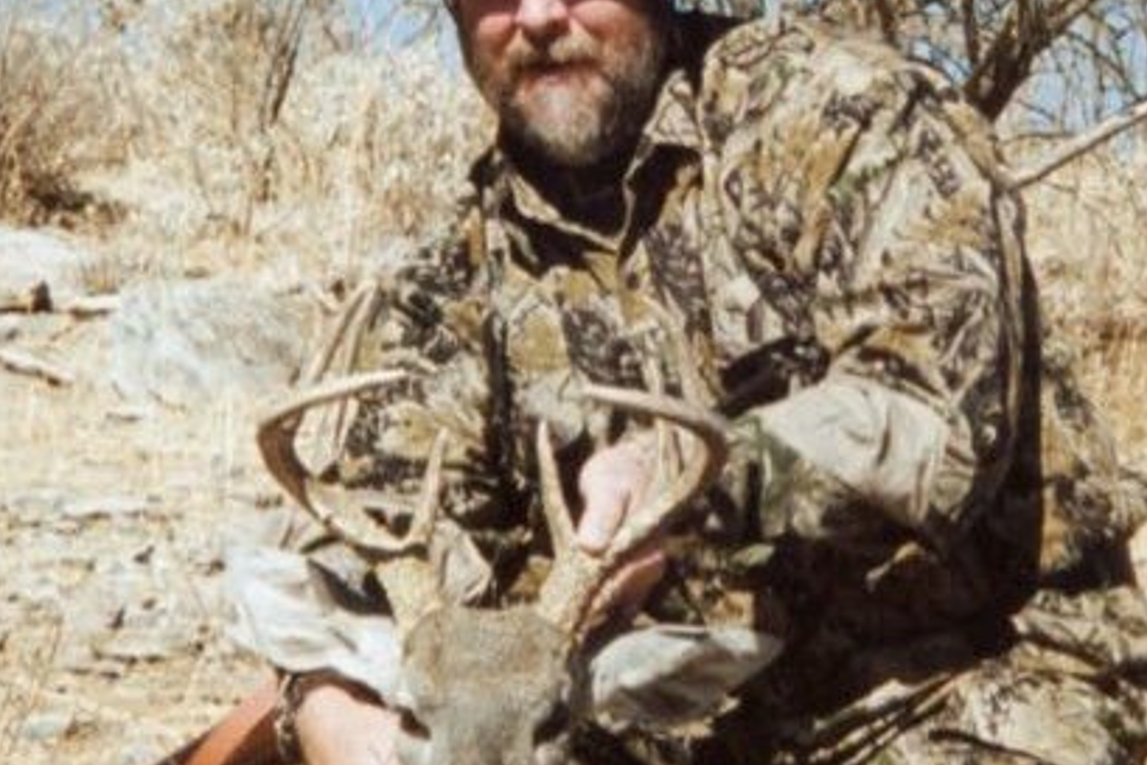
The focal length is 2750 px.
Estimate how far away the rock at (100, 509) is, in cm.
850.0
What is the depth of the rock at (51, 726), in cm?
625.0
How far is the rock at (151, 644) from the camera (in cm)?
710.9
